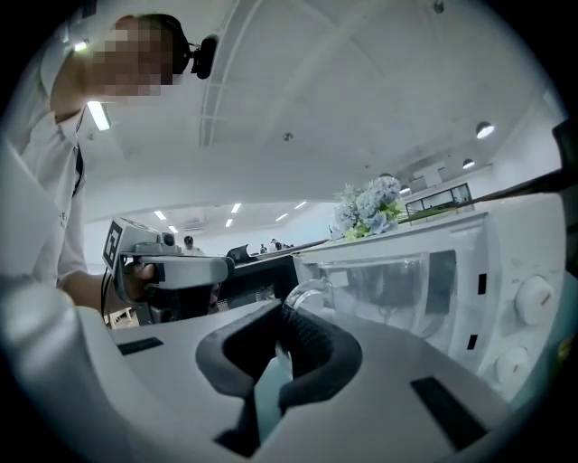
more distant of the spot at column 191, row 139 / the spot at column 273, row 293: The spot at column 191, row 139
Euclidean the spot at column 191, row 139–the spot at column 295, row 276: 114.4 in
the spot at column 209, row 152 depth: 86.4 in
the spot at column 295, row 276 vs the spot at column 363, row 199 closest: The spot at column 363, row 199
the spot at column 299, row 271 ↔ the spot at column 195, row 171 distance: 115.0 in
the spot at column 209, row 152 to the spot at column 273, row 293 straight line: 115.2 in
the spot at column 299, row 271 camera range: 12.6 in
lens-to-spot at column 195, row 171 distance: 87.5 in
